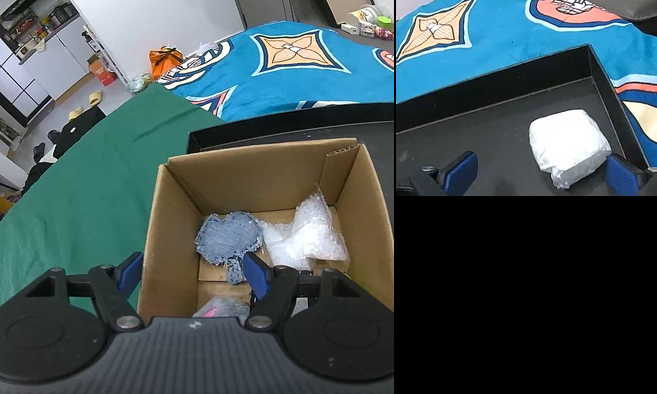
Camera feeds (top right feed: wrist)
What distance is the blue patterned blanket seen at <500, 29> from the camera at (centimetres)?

Close to 31.2 cm.

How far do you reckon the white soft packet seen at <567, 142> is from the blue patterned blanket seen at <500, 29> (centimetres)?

Somewhere around 21.6 cm.

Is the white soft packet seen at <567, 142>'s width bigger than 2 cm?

Yes

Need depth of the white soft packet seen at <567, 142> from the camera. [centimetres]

The depth is 13.6 cm.

